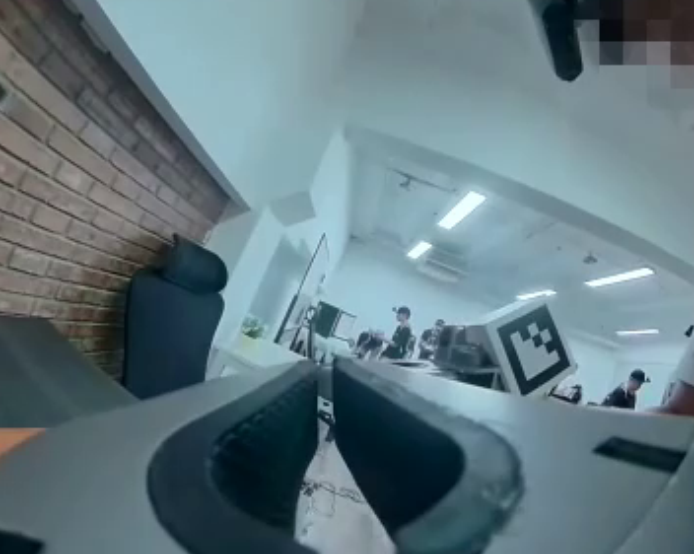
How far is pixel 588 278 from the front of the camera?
400.6 cm

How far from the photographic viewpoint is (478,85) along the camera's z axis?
4.992 ft

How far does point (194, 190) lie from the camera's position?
3.296ft

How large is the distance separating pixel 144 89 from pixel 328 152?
957mm

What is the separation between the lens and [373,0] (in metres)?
1.471

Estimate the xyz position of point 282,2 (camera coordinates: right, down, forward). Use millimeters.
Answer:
(-202, -929, 736)

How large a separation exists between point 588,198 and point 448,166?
85.4 centimetres

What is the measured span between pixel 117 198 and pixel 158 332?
0.448m

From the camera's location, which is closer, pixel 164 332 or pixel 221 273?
pixel 164 332

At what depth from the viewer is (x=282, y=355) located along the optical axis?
1.678 m

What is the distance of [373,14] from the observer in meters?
1.583

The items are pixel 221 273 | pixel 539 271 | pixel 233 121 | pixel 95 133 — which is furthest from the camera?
pixel 539 271

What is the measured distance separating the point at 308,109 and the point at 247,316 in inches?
45.85

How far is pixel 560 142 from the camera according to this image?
148.6cm

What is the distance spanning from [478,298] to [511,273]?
2.397ft

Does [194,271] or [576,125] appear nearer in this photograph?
[194,271]

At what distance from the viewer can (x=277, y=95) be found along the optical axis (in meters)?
1.033

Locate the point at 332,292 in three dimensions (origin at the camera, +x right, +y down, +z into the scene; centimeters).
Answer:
(-23.6, 26.1, 488.2)

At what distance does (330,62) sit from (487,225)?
3244 millimetres

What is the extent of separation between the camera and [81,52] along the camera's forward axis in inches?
14.34

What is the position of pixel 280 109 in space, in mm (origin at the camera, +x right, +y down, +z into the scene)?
(-275, -711, 1114)

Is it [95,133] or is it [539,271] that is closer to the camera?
[95,133]

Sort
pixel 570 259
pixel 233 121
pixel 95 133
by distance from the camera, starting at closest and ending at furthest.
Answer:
pixel 95 133, pixel 233 121, pixel 570 259
